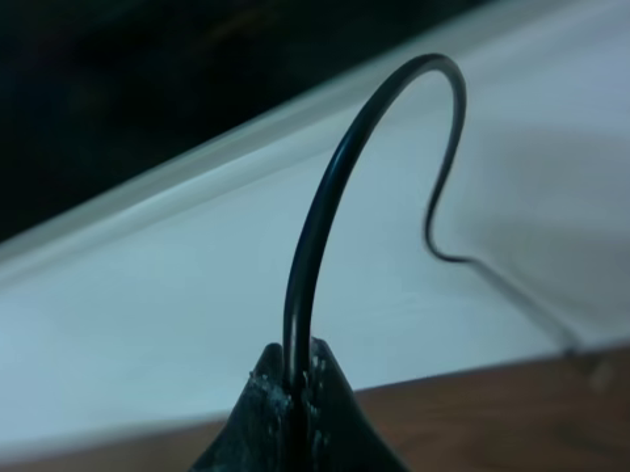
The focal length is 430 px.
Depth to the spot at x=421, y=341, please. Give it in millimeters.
About 484 millimeters.
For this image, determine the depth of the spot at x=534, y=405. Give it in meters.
Roughly 0.472 meters from the viewpoint.
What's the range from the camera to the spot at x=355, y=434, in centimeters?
The depth is 6.3 centimeters.
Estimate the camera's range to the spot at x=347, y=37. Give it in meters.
That's 0.327 meters.
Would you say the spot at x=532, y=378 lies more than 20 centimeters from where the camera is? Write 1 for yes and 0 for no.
1
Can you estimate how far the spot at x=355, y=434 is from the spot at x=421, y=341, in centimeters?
Close to 44.5 centimeters.
